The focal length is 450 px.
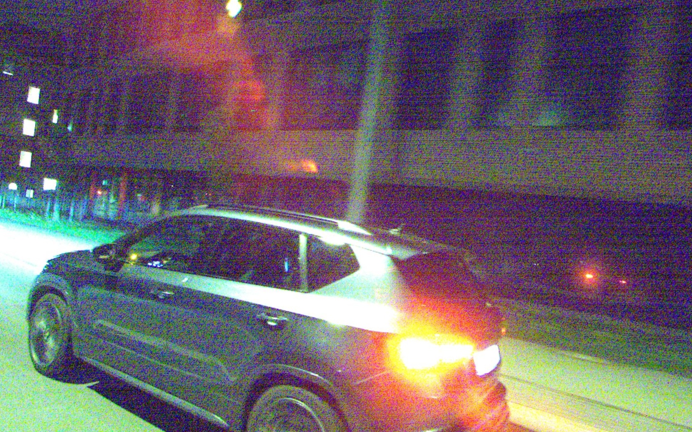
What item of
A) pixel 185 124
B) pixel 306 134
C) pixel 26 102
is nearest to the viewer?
pixel 306 134

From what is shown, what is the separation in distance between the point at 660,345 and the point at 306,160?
10.9 m

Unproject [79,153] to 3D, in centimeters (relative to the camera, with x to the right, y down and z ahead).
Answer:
(-1581, -360, 2629)

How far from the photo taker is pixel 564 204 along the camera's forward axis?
41.7 feet

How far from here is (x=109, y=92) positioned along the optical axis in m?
24.5

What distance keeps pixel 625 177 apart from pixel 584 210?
2201mm

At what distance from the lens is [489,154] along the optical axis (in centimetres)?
1204

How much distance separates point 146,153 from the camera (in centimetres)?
2128

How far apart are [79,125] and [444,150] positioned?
24.3 meters

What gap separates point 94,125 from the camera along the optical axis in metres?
25.6

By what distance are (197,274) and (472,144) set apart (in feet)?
34.3

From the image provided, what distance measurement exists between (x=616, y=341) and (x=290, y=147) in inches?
444

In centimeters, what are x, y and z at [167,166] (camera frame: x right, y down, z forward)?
(-828, -222, 2058)

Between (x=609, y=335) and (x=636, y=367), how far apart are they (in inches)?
71.6

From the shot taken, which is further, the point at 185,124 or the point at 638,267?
the point at 185,124

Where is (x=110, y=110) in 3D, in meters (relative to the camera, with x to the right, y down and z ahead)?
(-12.99, -5.60, 24.54)

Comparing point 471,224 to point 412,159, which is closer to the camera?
point 412,159

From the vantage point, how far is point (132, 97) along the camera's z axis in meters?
23.1

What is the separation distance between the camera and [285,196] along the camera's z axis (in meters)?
18.2

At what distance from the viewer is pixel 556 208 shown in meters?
12.9

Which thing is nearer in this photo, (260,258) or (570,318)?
(260,258)

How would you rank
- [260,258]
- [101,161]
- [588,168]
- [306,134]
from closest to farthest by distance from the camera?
1. [260,258]
2. [588,168]
3. [306,134]
4. [101,161]

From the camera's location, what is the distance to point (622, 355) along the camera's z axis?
285 inches
